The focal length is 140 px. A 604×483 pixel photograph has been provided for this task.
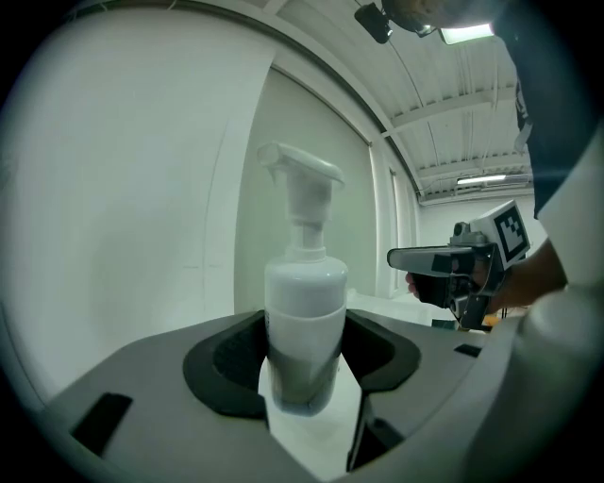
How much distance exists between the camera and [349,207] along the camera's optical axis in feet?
3.840

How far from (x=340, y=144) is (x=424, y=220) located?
3.727 metres

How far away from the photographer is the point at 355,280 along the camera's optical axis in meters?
1.192

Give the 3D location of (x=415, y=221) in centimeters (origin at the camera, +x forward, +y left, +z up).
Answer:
(252.9, -236.3, 42.4)

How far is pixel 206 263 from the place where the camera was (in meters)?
0.376

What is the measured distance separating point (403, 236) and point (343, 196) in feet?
5.459

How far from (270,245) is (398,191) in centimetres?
251.3

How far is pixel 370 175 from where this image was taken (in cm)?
154.6

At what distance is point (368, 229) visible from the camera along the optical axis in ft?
4.585

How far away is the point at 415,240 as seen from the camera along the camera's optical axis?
8.225 feet

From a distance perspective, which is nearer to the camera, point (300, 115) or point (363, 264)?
point (300, 115)

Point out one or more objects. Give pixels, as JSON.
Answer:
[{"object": "white pump bottle", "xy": [304, 312]}]

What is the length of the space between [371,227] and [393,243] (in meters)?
0.334

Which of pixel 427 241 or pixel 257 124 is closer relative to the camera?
pixel 257 124

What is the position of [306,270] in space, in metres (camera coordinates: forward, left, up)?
(0.067, -0.001, -0.014)

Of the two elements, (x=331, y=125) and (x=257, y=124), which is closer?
(x=257, y=124)

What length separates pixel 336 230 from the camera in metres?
1.029

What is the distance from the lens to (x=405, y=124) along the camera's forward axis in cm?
125.0
